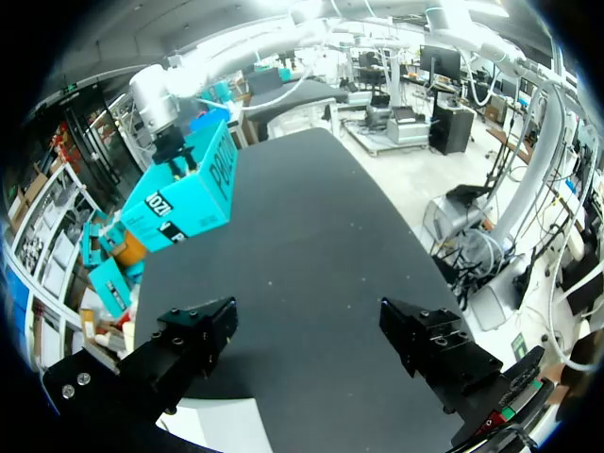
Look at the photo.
[request] Tell me how far into the scene the point at x=438, y=344 sits, measured from the camera. Answer in millimeters.
[reply] 54
[request] I'm trying to tell which is farther from the camera, the point at x=333, y=61 or the point at x=337, y=234.
[reply] point at x=333, y=61
[request] How far is the point at x=337, y=234 away from the point at x=306, y=198, in millimeters?
[reply] 132
[request] The point at x=306, y=198 further away than the point at x=280, y=377?
[reply] Yes
[request] Which is the far one, the point at x=445, y=357 or the point at x=439, y=264?
[reply] point at x=439, y=264
[request] Please estimate how far the point at x=438, y=344 lies from the point at x=439, y=264. Answer in millimeters.
[reply] 1081
[request] How far apart, point to point, are the point at x=280, y=377 and the point at x=445, y=357, in millimeters?
[reply] 273
